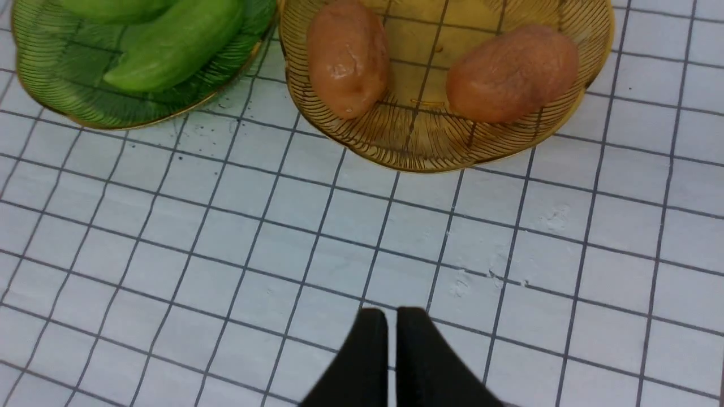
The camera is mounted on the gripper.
How far is the amber plate at (418, 147) from me, looking through this camera?
[A] 411 mm
[B] 723 mm

A

How far is the green plate at (56, 84) from me, looking through this camera?
[A] 218 mm
[B] 103 mm
[C] 458 mm
[D] 49 mm

C

How far is the point at (586, 73) from me, looking through this camera?
[A] 180 mm
[B] 1606 mm
[C] 773 mm
[D] 373 mm

D

How far is the point at (170, 227) from me, looking through this camera?
[A] 248 mm
[B] 426 mm
[C] 144 mm
[D] 84 mm

B

How far is the point at (443, 180) from me, looking through this camera?
[A] 773 mm
[B] 404 mm

B

How far is the point at (121, 341) from me, looking through this camera?
[A] 264 mm
[B] 401 mm

B

Please report the distance between the lens and the point at (468, 340).
[A] 178 mm
[B] 365 mm

B

